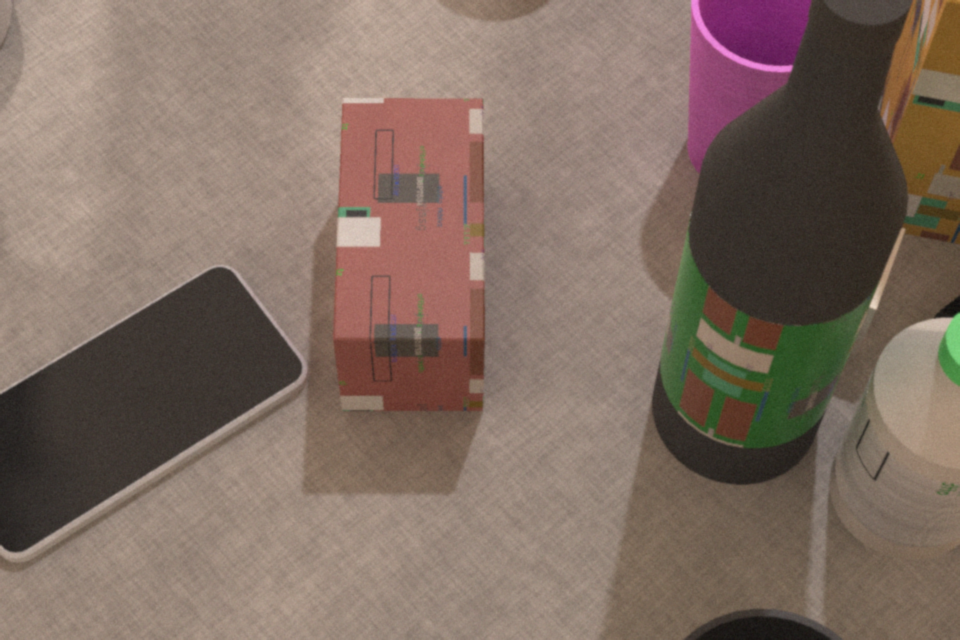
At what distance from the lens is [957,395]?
2.262 ft

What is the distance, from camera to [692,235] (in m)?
0.680

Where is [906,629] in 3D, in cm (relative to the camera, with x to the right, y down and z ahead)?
(18.2, 13.2, 77.3)

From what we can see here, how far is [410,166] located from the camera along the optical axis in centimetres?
79.8

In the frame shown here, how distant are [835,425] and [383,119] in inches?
9.71

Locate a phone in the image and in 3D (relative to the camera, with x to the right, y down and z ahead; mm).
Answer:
[136,406], at (-154, 39, 810)

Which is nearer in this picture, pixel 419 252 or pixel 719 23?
pixel 419 252

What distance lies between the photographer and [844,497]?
782mm

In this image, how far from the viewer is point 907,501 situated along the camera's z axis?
0.738m

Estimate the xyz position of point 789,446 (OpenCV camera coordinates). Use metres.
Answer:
(0.133, 0.054, 0.777)

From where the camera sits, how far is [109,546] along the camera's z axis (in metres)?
0.787

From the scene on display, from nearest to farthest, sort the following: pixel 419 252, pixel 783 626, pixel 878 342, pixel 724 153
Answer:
pixel 724 153 → pixel 783 626 → pixel 419 252 → pixel 878 342

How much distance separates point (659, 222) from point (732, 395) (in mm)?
159

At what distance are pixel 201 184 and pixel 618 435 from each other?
0.238 m

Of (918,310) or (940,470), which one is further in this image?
(918,310)

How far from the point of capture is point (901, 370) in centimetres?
70.9

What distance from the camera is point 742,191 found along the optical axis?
0.634 metres

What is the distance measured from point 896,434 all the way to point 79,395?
0.359m
